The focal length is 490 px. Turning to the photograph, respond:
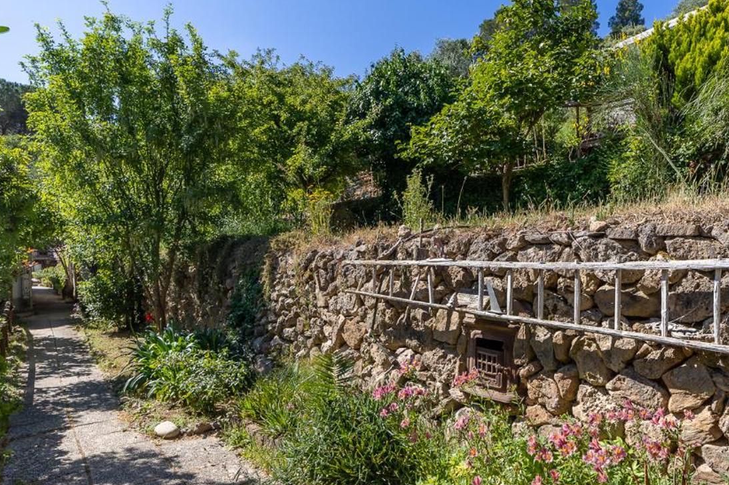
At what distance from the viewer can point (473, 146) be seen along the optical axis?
6521 mm

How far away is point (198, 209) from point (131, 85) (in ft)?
6.65

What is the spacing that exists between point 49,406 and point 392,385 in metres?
5.16

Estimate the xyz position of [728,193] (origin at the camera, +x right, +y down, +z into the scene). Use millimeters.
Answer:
(2435, -331, 2887)

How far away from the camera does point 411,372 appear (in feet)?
14.5

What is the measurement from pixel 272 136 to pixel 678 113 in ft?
22.7

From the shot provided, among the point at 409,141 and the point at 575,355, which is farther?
the point at 409,141

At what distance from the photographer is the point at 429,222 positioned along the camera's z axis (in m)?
4.82

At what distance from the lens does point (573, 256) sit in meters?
2.97

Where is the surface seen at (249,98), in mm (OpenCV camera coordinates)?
(-1762, -2356, 8534)

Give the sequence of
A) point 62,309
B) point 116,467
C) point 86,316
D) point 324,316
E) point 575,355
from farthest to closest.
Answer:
point 62,309 > point 86,316 > point 324,316 > point 116,467 > point 575,355

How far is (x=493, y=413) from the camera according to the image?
3362mm

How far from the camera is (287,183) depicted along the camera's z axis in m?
10.1

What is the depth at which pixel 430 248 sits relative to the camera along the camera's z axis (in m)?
4.32

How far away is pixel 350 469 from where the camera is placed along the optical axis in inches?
148

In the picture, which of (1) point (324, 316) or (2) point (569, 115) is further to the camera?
(2) point (569, 115)

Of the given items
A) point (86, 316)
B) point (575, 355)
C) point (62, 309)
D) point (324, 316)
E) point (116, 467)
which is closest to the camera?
point (575, 355)

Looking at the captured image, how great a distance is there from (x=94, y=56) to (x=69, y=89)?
0.61 metres

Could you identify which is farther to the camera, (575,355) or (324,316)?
(324,316)

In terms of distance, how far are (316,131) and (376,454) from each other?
7009 millimetres

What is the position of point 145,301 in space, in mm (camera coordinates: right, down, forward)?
(-4636, 1340, 11604)

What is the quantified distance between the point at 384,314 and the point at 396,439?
1.40 metres

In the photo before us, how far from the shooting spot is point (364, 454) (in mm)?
3772
